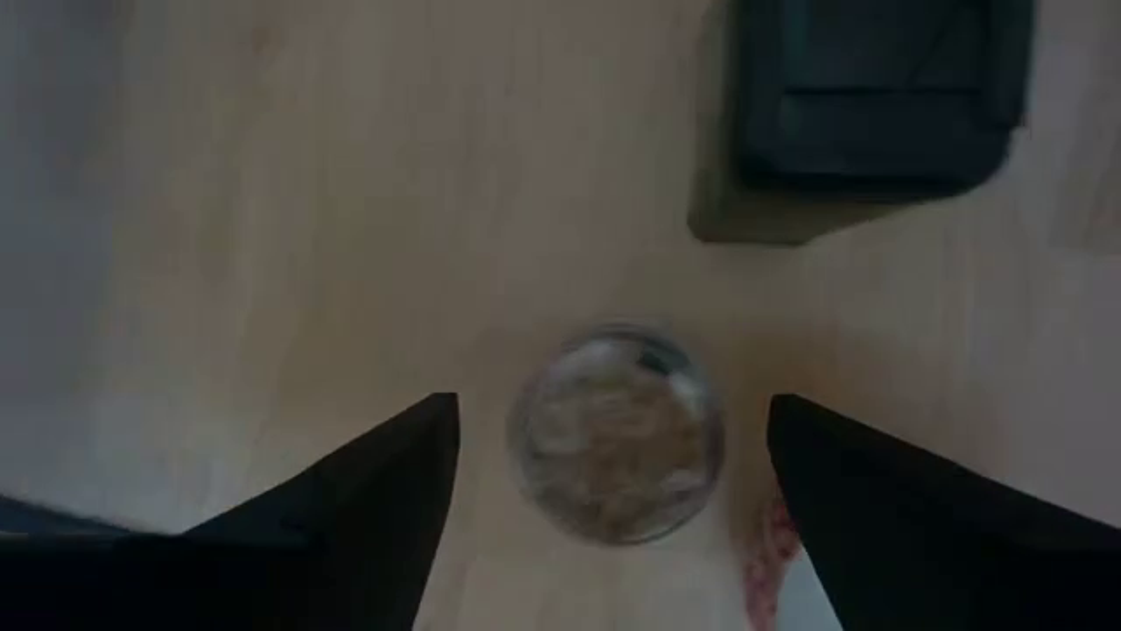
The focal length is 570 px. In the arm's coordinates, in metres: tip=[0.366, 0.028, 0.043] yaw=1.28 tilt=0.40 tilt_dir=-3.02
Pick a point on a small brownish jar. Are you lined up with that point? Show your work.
Small brownish jar: at (617, 435)
Spot straight below the gripper: (629, 397)
Offset right in the image ≈ -0.003 m
Offset up in the image ≈ -0.010 m
Image right, in the arm's axes = (cos(yaw), sin(yaw)) = (cos(1.28), sin(1.28)) = (0.287, 0.958)
Image up, in the arm's axes = (-sin(yaw), cos(yaw)) = (-0.958, 0.287)
Move = offset right × image right + offset up × image up = -0.003 × (0.287, 0.958) + (-0.010) × (-0.958, 0.287) = (0.009, -0.006) m
Target = tip + move = (0.366, 0.028) + (0.009, -0.006) = (0.375, 0.022) m
Length of the move = √(0.009² + (-0.006)²) = 0.011 m
Lined up (within 0.02 m)? 0.011 < 0.02, so yes
